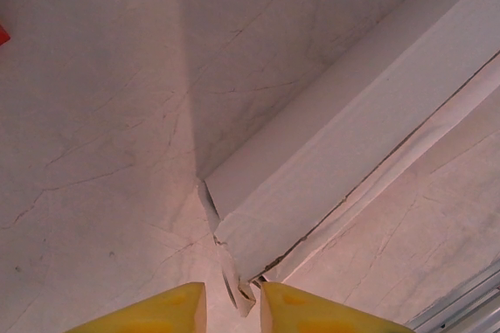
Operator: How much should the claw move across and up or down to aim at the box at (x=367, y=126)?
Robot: I'd say 5.0 centimeters right and 3.1 centimeters up.
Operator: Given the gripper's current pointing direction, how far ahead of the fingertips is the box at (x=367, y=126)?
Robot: 5.3 centimeters from the fingertips.
